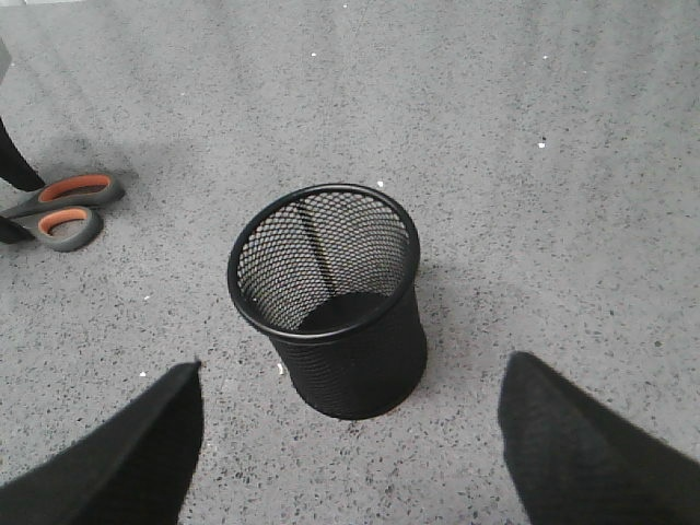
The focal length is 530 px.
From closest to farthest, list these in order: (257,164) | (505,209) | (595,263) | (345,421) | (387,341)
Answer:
(387,341)
(345,421)
(595,263)
(505,209)
(257,164)

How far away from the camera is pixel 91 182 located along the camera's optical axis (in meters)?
0.444

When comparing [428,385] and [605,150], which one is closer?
[428,385]

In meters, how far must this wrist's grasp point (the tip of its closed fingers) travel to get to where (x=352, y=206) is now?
0.168

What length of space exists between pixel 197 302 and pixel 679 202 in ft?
1.037

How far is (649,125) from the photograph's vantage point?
0.386 meters

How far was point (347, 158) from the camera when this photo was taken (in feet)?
1.385

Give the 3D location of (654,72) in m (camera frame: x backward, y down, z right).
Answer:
(-0.420, -0.139, 0.234)

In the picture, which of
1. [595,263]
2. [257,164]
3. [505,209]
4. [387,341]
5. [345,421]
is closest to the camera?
[387,341]

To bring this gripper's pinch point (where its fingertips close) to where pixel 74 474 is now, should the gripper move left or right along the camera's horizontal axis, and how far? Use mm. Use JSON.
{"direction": "left", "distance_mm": 38}

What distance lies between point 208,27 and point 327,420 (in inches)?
18.90

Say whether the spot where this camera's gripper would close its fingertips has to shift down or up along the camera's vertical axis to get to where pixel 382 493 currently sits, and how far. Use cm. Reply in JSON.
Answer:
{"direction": "down", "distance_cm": 8.6}

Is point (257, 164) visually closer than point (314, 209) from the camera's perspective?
No

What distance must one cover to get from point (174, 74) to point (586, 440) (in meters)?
0.555

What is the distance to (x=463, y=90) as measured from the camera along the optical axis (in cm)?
44.9

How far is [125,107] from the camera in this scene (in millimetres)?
525

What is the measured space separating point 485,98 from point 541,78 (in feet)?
0.167

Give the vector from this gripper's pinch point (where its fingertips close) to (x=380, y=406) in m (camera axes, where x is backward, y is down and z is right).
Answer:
(-0.165, 0.050, 0.013)

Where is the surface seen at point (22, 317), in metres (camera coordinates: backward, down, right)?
(-0.375, 0.046, -0.230)

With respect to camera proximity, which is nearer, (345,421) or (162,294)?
(345,421)

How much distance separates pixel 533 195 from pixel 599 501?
0.311 metres

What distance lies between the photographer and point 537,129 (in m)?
0.404

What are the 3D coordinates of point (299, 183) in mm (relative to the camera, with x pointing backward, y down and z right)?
(-414, -53, -43)

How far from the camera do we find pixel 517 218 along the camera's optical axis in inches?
13.98

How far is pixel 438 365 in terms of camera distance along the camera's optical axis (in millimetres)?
300

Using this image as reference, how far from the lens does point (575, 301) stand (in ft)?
1.016

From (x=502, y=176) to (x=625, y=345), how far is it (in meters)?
0.144
